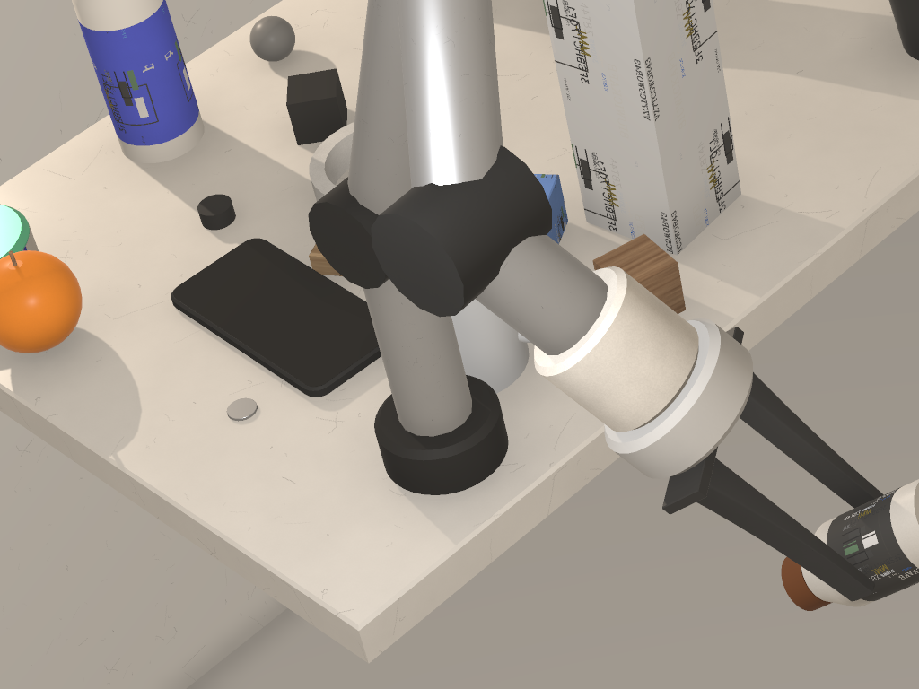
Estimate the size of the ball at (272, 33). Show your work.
Actual size ≈ 3.1 cm
Edges: (272, 16), (272, 61)
Size in the image = 61 − 16 = 45 px
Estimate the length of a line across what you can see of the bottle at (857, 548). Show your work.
Actual size ≈ 4.4 cm
Edges: (842, 514), (880, 598)
Size in the image = √((880 − 842)² + (598 − 514)²) = 92 px
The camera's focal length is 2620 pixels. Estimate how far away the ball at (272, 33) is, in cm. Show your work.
Distance from the camera = focal length × actual size ÷ size in the image = 2620 × 3.1 ÷ 45 = 180.5 cm
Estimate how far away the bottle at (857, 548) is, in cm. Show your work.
Distance from the camera = focal length × actual size ÷ size in the image = 2620 × 4.4 ÷ 92 = 125.3 cm
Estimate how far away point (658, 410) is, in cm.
118.3
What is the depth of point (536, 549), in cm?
270.5
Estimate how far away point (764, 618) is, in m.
2.573
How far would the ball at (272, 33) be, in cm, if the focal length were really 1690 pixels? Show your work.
Distance from the camera = focal length × actual size ÷ size in the image = 1690 × 3.1 ÷ 45 = 116.4 cm
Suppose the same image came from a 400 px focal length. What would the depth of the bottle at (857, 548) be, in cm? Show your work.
Distance from the camera = focal length × actual size ÷ size in the image = 400 × 4.4 ÷ 92 = 19.1 cm
